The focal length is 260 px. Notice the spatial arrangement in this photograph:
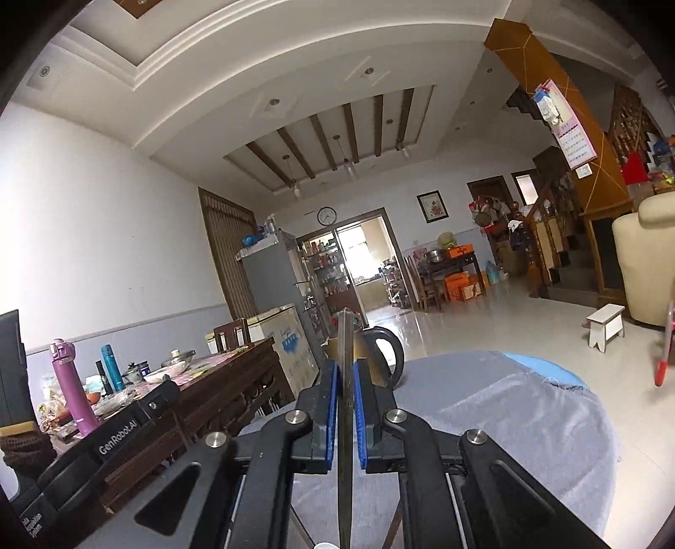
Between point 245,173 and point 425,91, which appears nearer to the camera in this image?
point 425,91

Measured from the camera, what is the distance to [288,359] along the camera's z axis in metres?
2.183

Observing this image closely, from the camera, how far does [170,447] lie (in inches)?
16.48

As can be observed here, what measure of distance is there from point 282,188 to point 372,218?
1.724m

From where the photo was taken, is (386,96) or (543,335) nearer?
(543,335)

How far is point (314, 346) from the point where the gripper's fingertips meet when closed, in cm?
300.6

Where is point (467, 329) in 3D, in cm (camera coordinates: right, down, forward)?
(138.3, 34.6, 262.2)

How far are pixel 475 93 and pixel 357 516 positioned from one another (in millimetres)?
4358

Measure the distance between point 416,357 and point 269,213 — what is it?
353.7 centimetres

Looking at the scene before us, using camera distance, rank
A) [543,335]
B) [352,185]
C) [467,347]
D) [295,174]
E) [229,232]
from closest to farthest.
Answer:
[543,335], [467,347], [229,232], [295,174], [352,185]

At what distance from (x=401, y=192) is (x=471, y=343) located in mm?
3344

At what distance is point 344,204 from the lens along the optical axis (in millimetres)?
4647

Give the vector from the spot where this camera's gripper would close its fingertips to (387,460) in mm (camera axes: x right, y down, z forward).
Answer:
(13, 14, -61)

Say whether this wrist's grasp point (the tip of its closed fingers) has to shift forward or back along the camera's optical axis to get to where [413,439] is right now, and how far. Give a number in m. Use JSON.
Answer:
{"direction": "back", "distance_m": 0.058}

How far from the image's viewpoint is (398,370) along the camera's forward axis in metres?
0.644

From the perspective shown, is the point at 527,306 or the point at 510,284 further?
the point at 510,284

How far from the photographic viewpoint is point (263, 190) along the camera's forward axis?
3.674m

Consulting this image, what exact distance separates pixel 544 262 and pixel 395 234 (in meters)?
2.758

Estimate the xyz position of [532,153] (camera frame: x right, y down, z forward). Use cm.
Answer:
(420.6, -320.0, 389.7)

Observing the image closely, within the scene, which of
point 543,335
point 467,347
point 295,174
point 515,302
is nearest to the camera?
point 543,335

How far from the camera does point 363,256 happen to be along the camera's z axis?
4936 mm

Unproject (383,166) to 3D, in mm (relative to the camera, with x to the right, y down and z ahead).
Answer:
(751, -2387, 4257)

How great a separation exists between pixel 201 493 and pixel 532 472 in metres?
0.381

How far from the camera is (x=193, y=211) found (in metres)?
2.352

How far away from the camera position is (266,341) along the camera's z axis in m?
1.078

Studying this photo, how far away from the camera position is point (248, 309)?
297.3 cm

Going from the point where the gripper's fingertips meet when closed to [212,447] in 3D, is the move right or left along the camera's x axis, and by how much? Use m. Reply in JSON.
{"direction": "left", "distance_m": 0.042}
